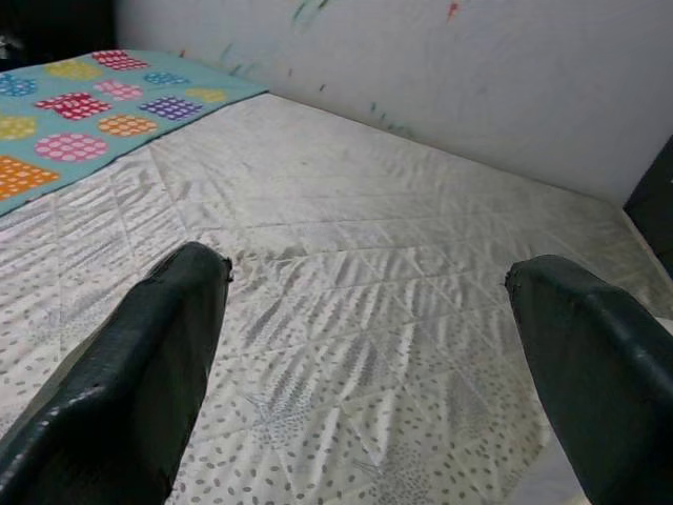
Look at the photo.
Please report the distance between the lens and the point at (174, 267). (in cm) 8.2 cm
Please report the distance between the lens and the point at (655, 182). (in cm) 117.6 cm
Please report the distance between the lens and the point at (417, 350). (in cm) 62.2 cm
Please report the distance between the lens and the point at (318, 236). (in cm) 80.3 cm
